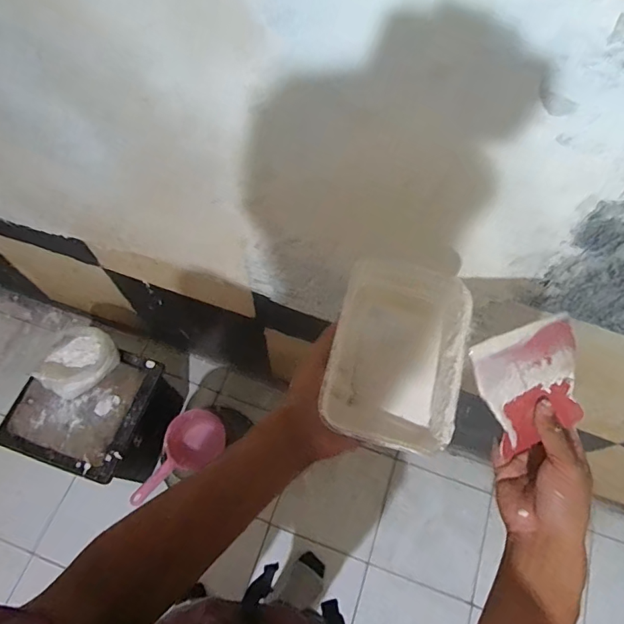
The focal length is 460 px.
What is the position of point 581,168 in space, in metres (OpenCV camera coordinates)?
(0.238, -0.127, 0.403)

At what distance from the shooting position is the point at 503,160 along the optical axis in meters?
0.43

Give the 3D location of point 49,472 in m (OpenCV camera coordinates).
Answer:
(-0.765, 0.467, 1.332)

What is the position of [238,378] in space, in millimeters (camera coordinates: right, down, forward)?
(-235, 212, 1465)

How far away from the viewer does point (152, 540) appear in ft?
1.29

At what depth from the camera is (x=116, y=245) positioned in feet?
2.96

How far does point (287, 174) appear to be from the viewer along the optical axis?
554mm

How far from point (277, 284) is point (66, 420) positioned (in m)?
0.59

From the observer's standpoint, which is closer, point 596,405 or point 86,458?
point 596,405

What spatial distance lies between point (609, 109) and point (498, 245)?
19.7cm

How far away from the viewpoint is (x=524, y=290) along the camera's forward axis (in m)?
0.59

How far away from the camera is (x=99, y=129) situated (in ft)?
1.95

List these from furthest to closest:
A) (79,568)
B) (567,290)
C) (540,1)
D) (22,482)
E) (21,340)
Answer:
1. (21,340)
2. (22,482)
3. (567,290)
4. (79,568)
5. (540,1)

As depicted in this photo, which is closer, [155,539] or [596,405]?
[155,539]

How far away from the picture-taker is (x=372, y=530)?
4.266ft

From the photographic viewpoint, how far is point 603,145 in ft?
1.24

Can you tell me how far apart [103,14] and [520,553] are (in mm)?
641

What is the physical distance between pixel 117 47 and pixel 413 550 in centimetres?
136.7

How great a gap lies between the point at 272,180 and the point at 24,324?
1.29 metres

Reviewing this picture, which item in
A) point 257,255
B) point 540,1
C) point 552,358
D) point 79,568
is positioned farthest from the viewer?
point 257,255

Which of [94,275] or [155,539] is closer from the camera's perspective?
[155,539]

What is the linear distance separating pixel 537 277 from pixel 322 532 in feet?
3.33

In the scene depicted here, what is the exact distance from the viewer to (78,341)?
3.507ft
